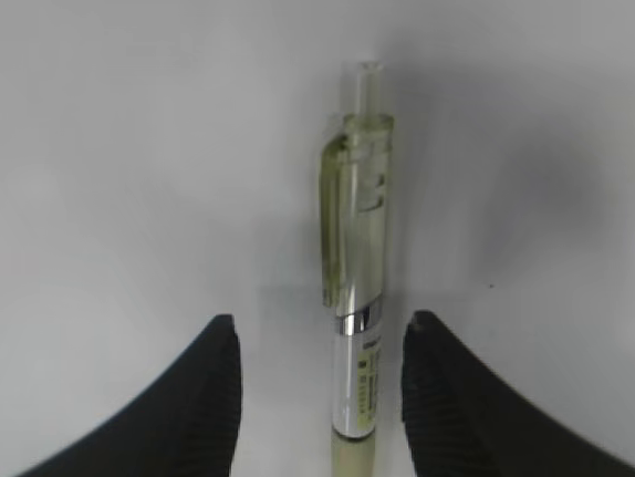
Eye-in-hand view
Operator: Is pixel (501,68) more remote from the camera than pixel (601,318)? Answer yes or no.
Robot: no
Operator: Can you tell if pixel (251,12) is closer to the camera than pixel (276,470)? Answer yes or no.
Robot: yes
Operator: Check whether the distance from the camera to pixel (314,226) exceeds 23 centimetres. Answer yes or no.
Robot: no
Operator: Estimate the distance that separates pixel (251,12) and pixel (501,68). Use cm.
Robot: approximately 5.4 centimetres
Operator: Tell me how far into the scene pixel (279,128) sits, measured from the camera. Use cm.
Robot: approximately 12.4 centimetres
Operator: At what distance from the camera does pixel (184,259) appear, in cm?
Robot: approximately 14.2 centimetres
